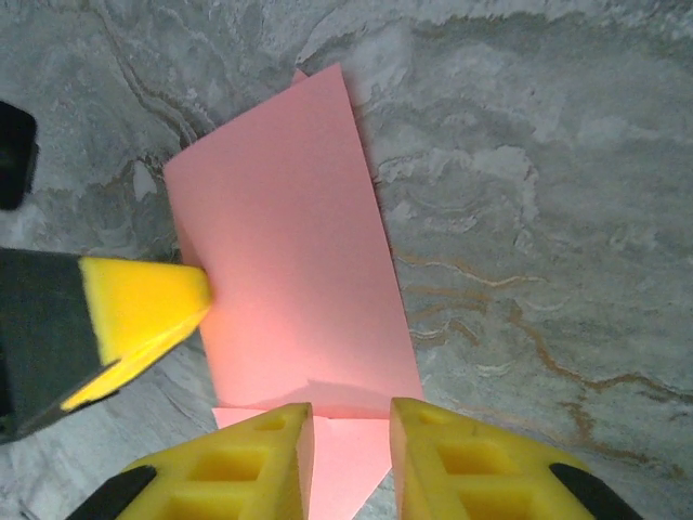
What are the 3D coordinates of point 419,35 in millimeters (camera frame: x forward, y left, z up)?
(99, -17, 53)

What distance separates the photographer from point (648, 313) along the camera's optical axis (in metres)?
0.080

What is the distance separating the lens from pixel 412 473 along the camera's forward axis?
67 millimetres

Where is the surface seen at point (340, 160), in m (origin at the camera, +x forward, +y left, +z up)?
(0.120, 0.002, 0.028)

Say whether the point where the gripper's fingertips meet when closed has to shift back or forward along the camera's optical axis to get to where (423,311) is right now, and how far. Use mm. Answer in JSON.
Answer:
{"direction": "forward", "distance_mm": 19}

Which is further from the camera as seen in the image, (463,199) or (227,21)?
(227,21)

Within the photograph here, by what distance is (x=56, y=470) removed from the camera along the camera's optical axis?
0.408m

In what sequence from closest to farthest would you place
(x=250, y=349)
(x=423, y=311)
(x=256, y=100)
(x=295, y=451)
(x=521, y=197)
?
(x=295, y=451) < (x=521, y=197) < (x=423, y=311) < (x=256, y=100) < (x=250, y=349)

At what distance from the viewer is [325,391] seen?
140 millimetres

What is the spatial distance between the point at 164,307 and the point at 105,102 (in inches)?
4.97

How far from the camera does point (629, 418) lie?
8.5 centimetres

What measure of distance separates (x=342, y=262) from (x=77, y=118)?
0.641ft

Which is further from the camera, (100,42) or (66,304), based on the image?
(100,42)

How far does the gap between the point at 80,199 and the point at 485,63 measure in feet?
0.802

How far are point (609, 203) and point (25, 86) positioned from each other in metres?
0.337

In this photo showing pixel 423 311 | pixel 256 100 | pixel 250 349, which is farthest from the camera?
pixel 250 349

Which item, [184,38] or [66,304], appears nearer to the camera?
[66,304]

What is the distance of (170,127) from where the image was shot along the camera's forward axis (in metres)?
0.173

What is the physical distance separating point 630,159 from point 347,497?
13.1cm

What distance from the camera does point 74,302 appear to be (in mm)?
130

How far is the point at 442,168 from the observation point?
0.333 feet

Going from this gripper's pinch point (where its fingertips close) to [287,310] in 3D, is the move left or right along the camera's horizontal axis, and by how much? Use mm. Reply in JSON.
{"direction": "left", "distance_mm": 22}

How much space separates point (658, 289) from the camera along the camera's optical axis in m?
0.078

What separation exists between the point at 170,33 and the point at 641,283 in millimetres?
174

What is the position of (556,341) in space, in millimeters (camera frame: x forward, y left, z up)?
(92, -46, -18)

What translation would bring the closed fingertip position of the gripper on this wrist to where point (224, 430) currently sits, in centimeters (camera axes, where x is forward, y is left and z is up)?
(-1.7, 2.3, 0.5)

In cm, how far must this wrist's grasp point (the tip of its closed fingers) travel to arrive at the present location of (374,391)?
3.5
